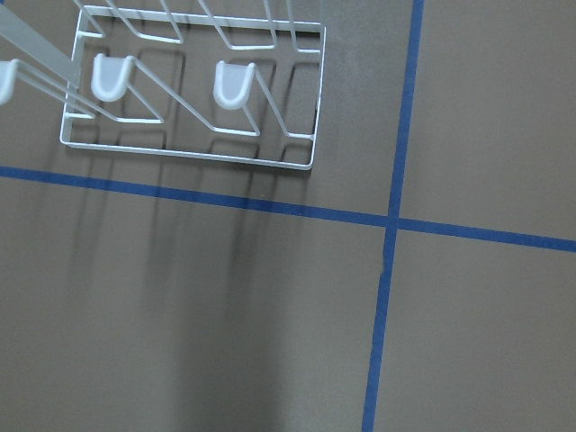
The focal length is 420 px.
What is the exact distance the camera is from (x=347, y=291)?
363mm

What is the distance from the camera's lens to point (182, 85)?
383mm

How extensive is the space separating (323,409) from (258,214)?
0.579 ft

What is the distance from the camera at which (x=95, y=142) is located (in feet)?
1.25

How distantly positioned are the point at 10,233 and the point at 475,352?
42.7cm

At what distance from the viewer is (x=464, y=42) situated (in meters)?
0.38

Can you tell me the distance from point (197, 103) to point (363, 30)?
0.545 ft

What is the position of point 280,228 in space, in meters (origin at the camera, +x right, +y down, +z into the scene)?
(-0.008, 0.012, 0.370)

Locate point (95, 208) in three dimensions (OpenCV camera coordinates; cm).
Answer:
(-17.6, -0.6, 37.8)

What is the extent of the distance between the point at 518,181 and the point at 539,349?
0.475ft

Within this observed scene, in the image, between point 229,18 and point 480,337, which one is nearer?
point 480,337

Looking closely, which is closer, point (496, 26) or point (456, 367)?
point (456, 367)

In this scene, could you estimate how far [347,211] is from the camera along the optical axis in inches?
14.53

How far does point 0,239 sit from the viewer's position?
14.95 inches

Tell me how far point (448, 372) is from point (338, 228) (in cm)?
15.3

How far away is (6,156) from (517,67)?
47.5cm

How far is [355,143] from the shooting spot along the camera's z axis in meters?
0.37

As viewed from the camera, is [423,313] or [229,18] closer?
[423,313]

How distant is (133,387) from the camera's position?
0.36 metres

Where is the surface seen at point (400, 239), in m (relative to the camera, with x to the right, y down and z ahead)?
(0.097, 0.022, 0.365)

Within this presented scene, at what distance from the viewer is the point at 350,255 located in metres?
0.37
